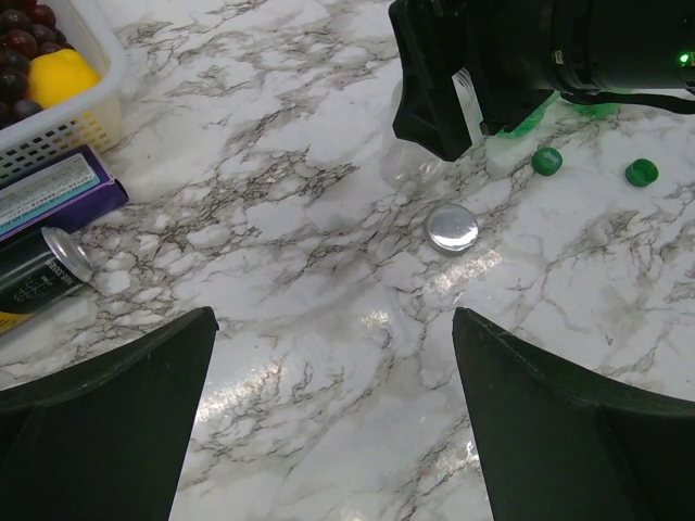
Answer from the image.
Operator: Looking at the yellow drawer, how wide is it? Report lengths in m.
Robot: I can't find the yellow drawer in this picture.
Operator: Find a silvery-grey cap and give the pixel.
Robot: (451, 228)
Operator: Give a pixel on a purple box, and its distance along the optical axis in m.
Robot: (54, 195), 0.361 m
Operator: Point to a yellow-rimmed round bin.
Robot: I don't see the yellow-rimmed round bin anywhere in the frame.
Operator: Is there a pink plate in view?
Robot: No.
